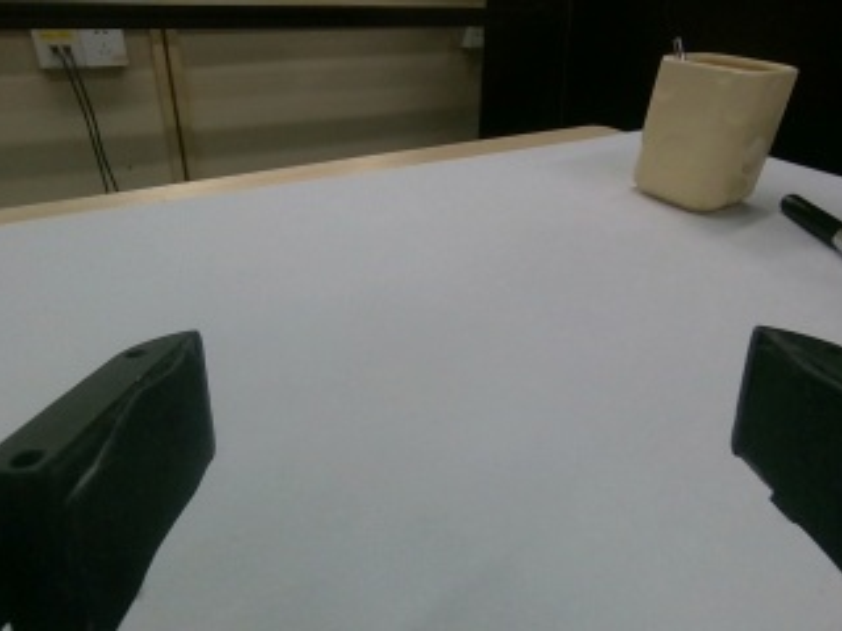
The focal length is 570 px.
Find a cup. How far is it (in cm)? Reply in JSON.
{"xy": [719, 93], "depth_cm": 41.1}
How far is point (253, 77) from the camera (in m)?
1.455
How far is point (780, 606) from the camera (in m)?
0.177
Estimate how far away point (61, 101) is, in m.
1.215
